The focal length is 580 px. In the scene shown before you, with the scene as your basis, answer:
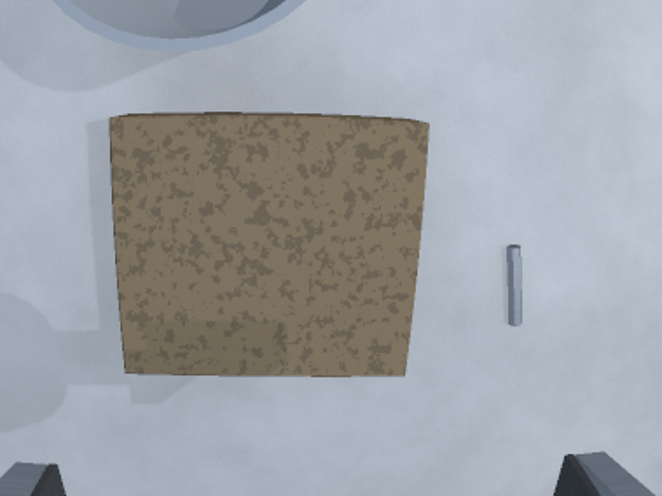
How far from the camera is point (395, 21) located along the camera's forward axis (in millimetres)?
216

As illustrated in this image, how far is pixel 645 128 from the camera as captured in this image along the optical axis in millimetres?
239

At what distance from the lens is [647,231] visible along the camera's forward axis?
0.25 meters

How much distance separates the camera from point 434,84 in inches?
8.84

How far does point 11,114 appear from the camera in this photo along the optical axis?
0.21m

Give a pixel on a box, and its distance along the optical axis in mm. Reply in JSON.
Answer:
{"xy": [266, 241], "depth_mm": 201}

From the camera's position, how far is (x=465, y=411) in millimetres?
267

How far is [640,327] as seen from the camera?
26.7 centimetres

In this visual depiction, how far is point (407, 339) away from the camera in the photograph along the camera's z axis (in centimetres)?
21.8
